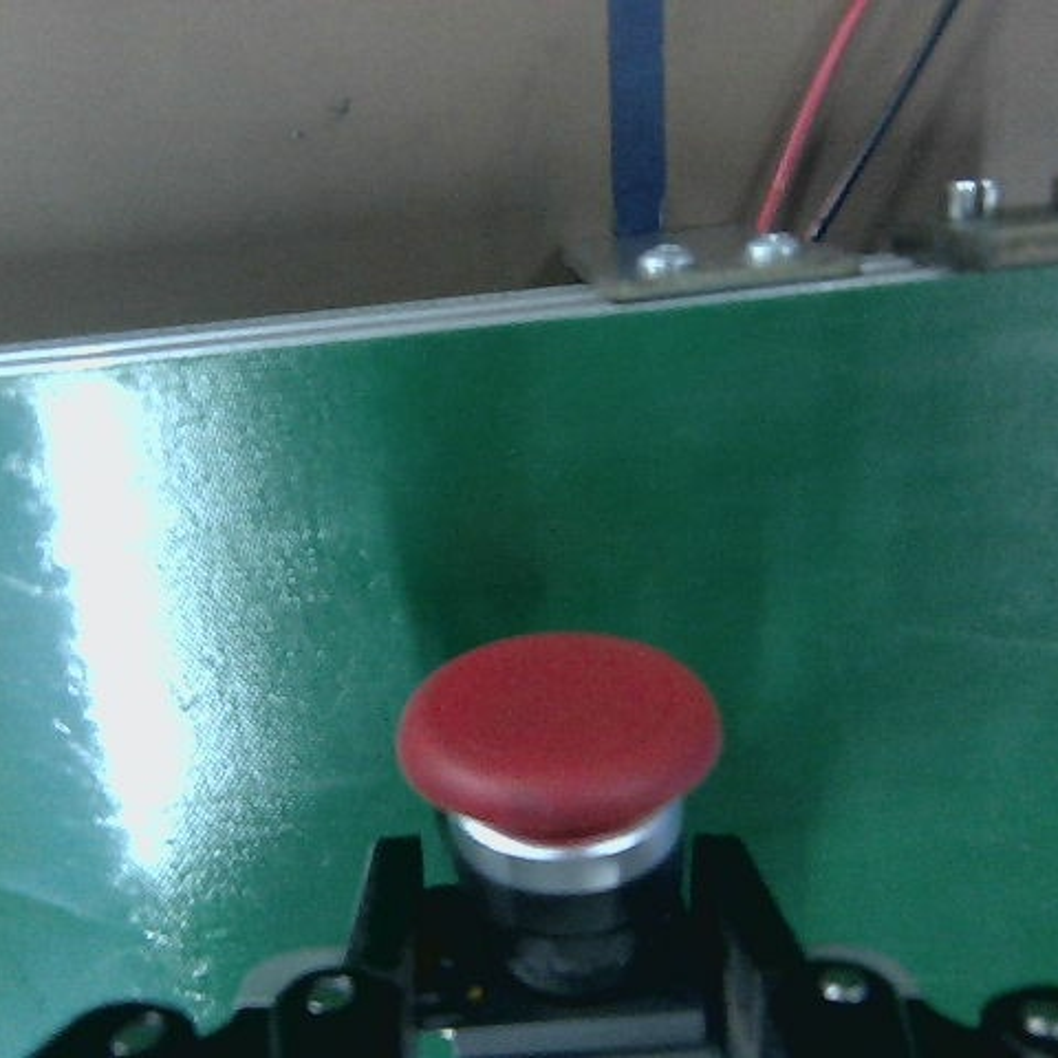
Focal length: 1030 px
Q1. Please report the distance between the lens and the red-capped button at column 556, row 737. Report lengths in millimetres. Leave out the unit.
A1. 125

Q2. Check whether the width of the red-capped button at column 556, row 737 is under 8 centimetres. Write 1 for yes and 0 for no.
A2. 1

